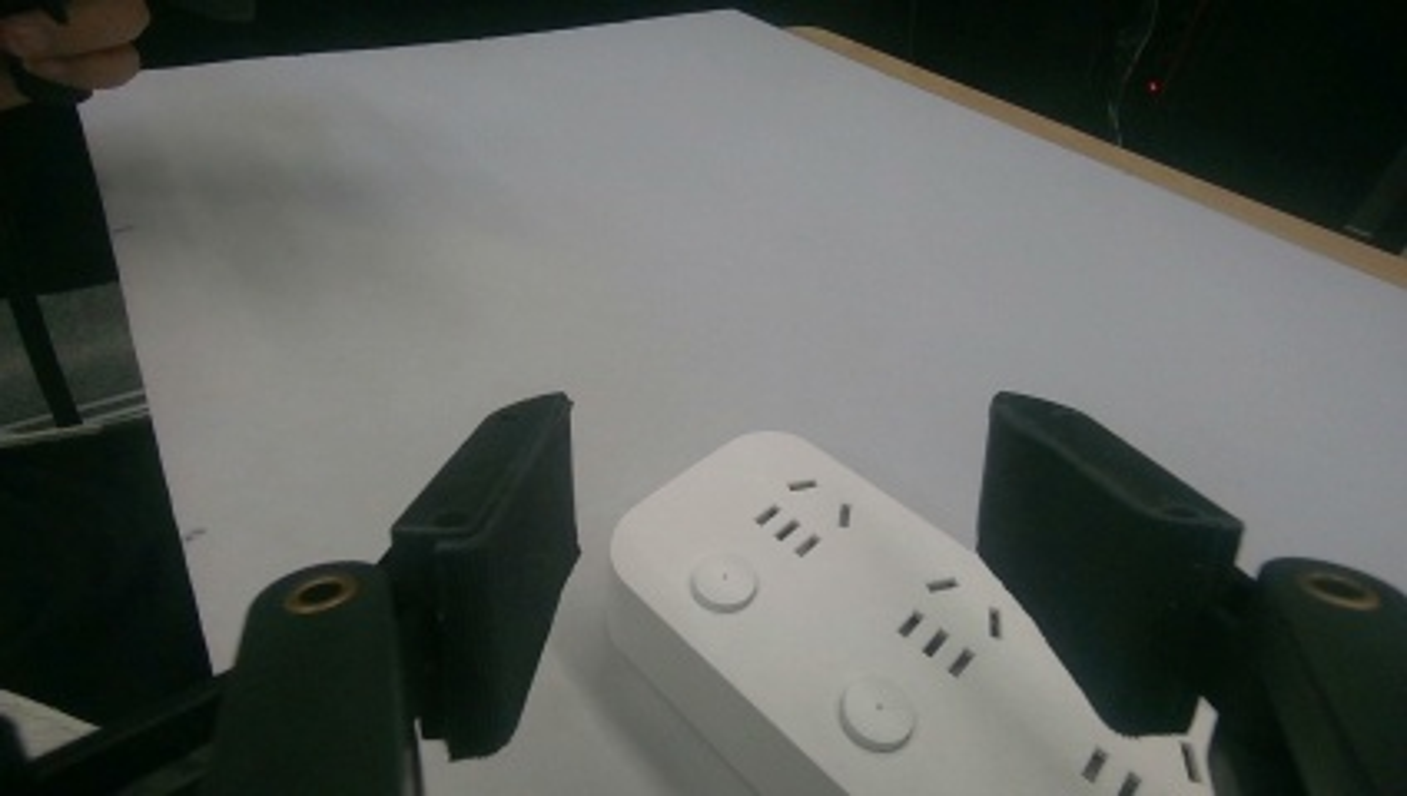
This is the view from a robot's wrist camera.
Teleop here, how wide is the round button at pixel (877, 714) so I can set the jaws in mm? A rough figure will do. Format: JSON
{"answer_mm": 15}
